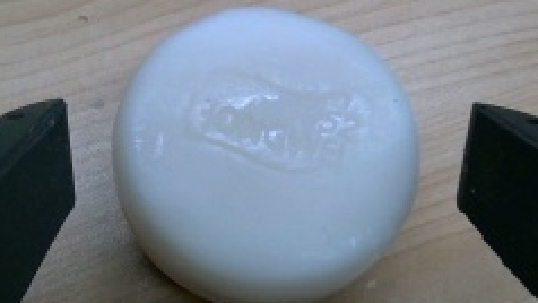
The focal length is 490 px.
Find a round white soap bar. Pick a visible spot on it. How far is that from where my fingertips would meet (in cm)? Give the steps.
Where the fingertips would meet: pixel (263, 127), depth ≈ 11.2 cm
Round white soap bar: pixel (265, 152), depth ≈ 9.2 cm
Ahead = object depth − fingertip depth = 9.2 − 11.2 = -2.0 cm
Right of the fingertips ≈ -0.2 cm
Down from the fingertips ≈ 0.3 cm
Total distance = √(ahead² + right² + down²) = √((-2.0)² + (-0.2)² + 0.3²) = 2.0 cm
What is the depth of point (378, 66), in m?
0.104
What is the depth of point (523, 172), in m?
0.078
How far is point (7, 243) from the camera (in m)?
0.070
